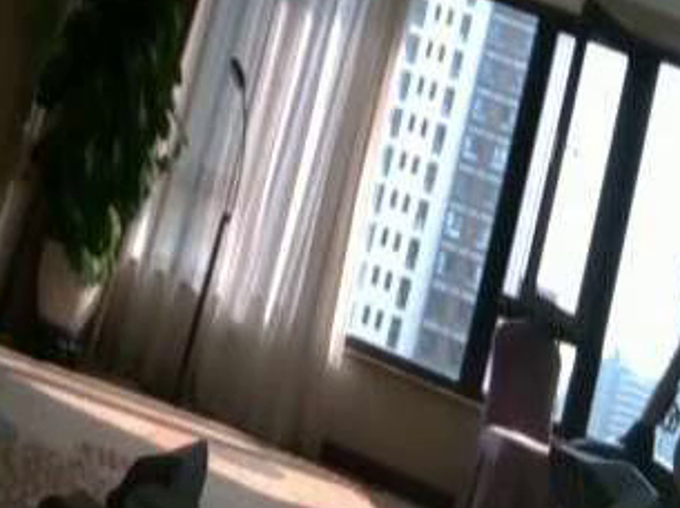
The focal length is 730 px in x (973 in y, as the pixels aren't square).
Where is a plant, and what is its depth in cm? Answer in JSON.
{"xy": [108, 76], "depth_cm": 325.8}
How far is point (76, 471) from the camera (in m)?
1.97
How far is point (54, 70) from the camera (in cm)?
329.4
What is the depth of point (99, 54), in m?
3.29
